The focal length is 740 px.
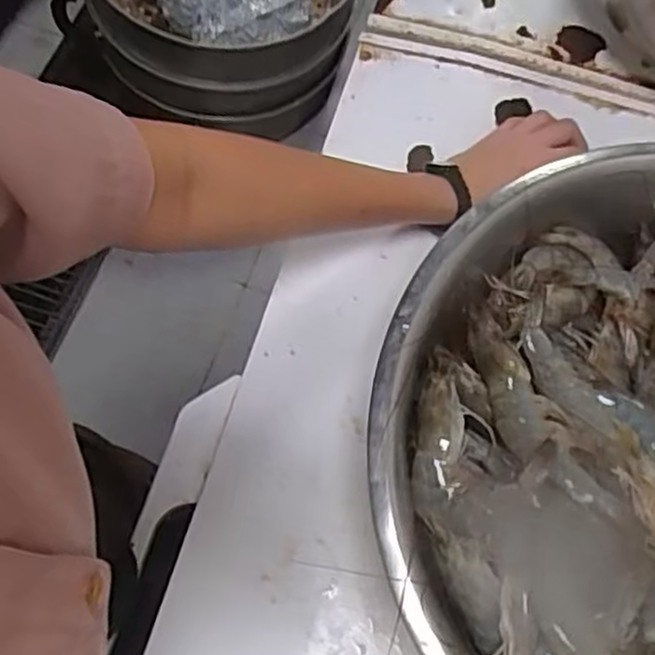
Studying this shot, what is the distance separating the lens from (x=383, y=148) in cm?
61.3

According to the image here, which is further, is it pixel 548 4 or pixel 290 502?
pixel 548 4

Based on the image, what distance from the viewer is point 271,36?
1.348m

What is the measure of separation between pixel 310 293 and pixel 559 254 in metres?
0.183

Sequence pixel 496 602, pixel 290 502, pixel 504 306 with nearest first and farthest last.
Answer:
pixel 496 602 < pixel 504 306 < pixel 290 502

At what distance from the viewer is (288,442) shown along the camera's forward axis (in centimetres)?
51.4

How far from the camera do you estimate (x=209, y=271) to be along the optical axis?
5.070ft

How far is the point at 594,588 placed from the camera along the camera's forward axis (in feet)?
1.221

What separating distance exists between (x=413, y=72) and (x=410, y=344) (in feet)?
1.094

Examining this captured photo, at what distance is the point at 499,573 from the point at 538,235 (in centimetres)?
20.6

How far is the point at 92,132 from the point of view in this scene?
0.345 meters

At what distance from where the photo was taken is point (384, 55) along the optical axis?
64.3 centimetres

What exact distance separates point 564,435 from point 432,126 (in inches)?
12.58

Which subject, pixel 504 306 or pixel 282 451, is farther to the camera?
pixel 282 451

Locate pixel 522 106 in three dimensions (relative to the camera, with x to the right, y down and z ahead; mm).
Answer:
(163, -184, 611)

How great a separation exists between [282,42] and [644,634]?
3.938 feet

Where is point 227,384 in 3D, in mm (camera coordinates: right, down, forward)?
(-71, 41, 534)

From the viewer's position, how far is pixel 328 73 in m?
1.449

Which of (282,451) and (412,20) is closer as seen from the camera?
(282,451)

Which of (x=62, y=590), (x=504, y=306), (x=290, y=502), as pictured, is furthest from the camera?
(x=290, y=502)

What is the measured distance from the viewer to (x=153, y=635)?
473 millimetres

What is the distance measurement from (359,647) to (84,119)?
13.51 inches

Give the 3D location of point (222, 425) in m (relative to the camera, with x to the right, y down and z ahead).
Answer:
(-0.073, 0.069, 0.524)
